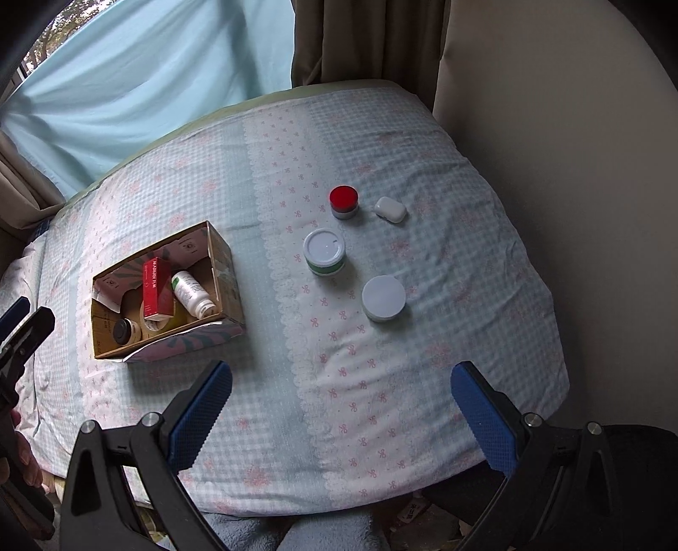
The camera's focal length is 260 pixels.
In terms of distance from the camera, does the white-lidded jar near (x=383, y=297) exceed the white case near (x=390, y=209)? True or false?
False.
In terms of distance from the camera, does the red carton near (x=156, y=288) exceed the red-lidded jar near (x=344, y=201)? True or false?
False.
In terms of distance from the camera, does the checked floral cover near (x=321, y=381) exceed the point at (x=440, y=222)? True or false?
False.
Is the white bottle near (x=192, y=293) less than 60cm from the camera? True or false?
True.
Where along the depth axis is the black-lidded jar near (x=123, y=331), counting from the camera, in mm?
Estimated at 374mm.
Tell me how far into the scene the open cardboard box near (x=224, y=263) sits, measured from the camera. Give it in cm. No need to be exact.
Looks like 41cm.
